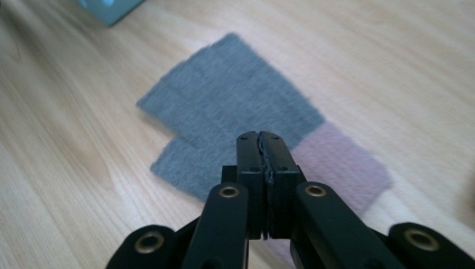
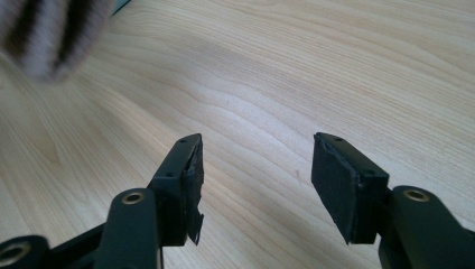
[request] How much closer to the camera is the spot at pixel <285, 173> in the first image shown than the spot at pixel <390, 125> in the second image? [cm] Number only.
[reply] 8.2
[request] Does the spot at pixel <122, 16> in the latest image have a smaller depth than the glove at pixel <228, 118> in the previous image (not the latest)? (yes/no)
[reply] no
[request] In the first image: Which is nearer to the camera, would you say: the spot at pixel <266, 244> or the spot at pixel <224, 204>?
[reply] spot at pixel <224, 204>
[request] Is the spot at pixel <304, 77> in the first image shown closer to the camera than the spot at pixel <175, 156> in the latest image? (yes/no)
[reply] no
